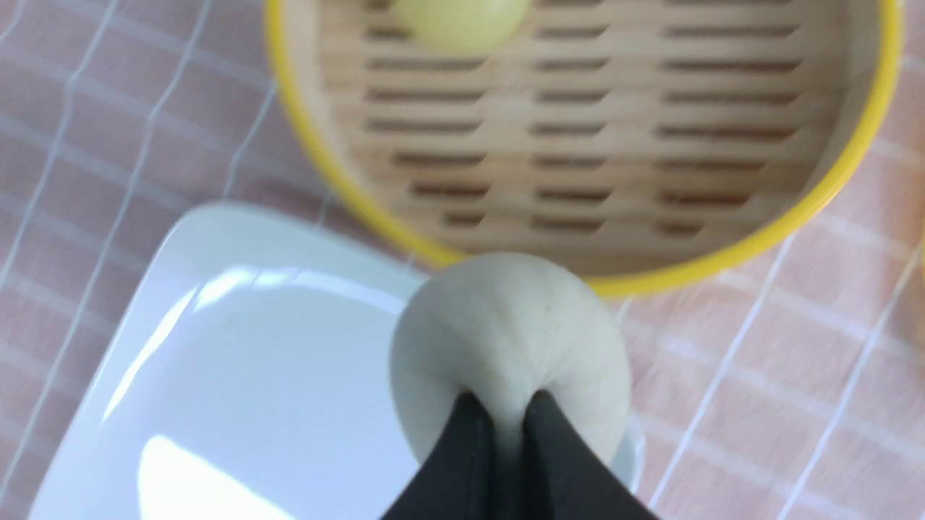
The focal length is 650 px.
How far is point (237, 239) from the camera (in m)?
0.30
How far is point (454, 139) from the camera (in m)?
0.27
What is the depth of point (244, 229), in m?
0.30
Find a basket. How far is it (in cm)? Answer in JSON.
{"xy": [624, 149], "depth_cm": 26.0}
